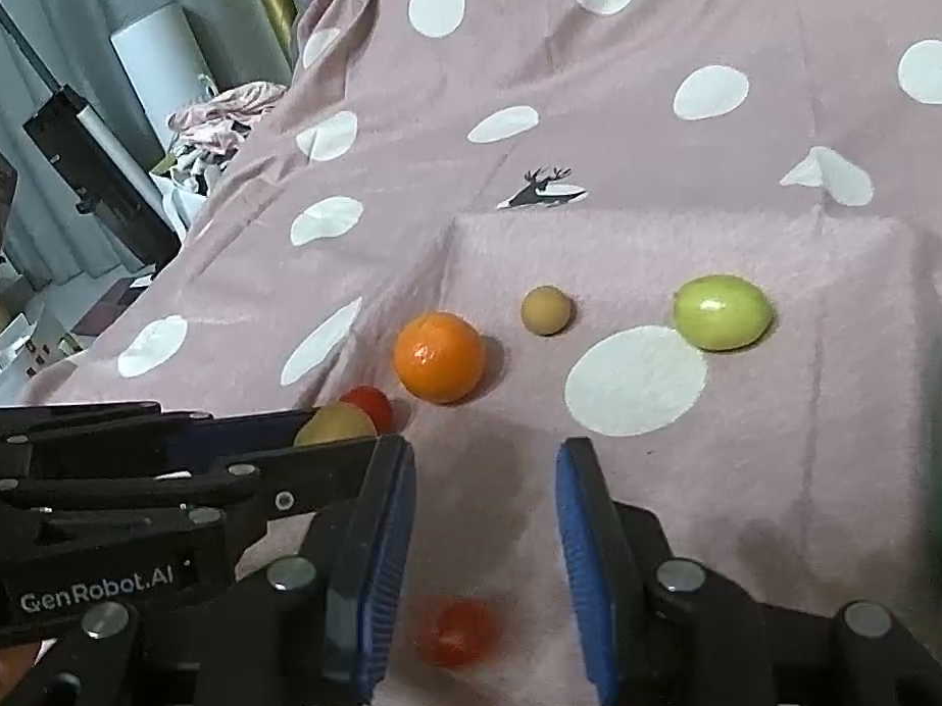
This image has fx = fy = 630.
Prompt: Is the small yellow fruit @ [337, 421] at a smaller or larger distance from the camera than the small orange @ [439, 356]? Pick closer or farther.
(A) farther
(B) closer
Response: (B)

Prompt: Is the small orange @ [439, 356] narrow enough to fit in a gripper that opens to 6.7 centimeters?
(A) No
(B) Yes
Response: (B)

